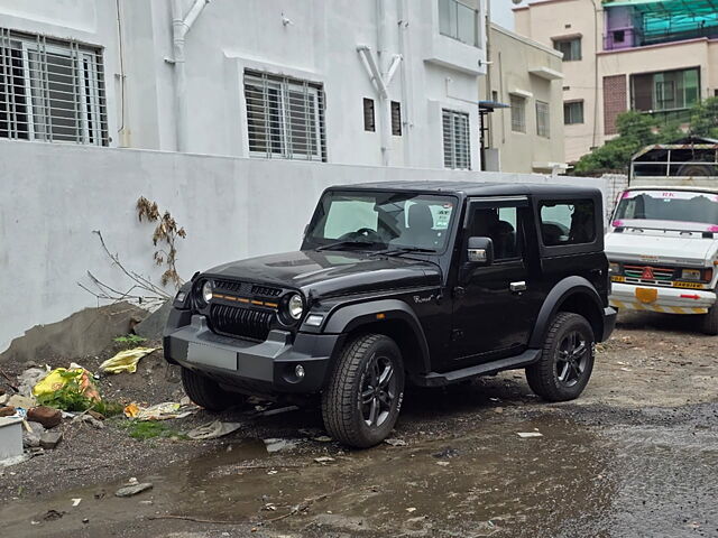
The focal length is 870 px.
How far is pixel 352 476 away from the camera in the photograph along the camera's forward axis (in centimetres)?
542

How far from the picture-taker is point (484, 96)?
2544 cm

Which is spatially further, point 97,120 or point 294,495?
point 97,120

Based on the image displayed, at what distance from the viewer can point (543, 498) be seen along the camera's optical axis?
5.05m

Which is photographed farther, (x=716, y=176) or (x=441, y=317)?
(x=716, y=176)

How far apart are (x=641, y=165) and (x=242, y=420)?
15938 mm

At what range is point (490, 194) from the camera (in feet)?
23.1

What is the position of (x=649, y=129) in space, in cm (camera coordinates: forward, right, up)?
(3909, 1310, 631)

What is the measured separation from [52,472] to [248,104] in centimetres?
819

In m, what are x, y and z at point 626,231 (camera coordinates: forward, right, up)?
(12.34, 3.81, 0.54)

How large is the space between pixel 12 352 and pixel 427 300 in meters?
3.95

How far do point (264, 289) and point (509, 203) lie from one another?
2374 millimetres

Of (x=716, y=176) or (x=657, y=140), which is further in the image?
(x=657, y=140)

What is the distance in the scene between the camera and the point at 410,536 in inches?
176

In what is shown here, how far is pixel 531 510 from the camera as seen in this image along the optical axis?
15.9ft

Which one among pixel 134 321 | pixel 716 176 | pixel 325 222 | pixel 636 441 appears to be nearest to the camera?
pixel 636 441

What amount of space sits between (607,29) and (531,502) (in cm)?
4352

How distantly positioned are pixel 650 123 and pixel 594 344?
1338 inches

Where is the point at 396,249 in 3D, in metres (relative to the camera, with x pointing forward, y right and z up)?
(6.77, 0.29, 0.15)

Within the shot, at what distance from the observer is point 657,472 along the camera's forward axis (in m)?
5.51

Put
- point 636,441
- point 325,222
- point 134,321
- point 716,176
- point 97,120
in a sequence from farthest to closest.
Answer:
point 716,176 → point 97,120 → point 134,321 → point 325,222 → point 636,441

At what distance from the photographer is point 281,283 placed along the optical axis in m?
5.90

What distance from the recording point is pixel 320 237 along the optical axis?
7387mm
